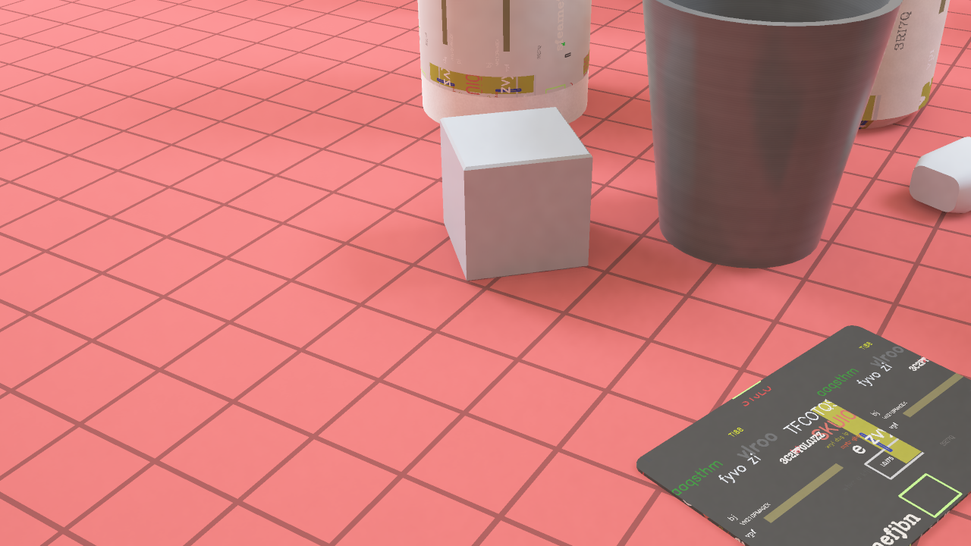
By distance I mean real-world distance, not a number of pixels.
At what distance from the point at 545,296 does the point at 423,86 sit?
0.468 ft

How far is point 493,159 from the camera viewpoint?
291 millimetres

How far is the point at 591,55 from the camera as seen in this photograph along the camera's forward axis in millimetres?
468

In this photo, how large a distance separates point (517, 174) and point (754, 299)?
0.075 meters

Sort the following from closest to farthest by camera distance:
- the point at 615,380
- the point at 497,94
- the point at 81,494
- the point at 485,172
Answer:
the point at 81,494, the point at 615,380, the point at 485,172, the point at 497,94

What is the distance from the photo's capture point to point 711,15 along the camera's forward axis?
10.63 inches

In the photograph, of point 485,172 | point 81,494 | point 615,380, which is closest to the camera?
point 81,494

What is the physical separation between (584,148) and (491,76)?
9.7 cm

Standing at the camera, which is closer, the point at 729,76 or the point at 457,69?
the point at 729,76

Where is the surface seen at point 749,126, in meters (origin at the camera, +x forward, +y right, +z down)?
(0.281, 0.070, -0.039)

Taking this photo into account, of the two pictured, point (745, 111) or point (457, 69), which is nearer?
point (745, 111)

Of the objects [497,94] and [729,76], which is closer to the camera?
[729,76]

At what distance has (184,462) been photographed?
240 millimetres

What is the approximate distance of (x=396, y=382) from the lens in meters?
0.265

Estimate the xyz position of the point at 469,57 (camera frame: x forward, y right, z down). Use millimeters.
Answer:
(382, -6, -78)

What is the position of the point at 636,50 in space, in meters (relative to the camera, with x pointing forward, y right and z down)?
(0.473, 0.068, -0.100)

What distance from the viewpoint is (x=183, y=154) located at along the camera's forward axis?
38.4 cm

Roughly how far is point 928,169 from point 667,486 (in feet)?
0.542

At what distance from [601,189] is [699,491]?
0.482ft

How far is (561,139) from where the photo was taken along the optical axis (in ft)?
0.991

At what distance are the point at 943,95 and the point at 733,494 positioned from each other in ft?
0.859

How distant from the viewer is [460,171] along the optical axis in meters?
0.292

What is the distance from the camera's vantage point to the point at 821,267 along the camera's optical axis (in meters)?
0.310
